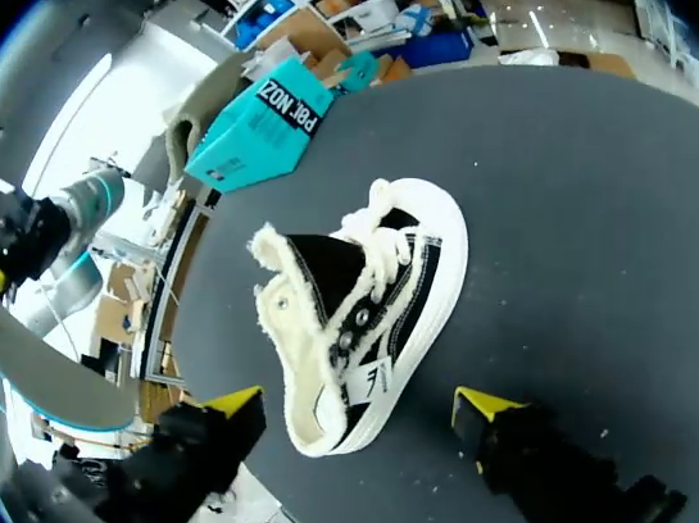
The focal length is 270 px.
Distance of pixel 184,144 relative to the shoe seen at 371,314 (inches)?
84.4 in.
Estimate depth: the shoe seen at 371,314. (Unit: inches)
6.6 in.
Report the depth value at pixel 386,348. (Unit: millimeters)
179 mm.
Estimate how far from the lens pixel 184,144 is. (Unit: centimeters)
161.8 cm.
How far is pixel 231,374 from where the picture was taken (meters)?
0.367 m.
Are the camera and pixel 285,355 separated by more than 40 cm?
No.
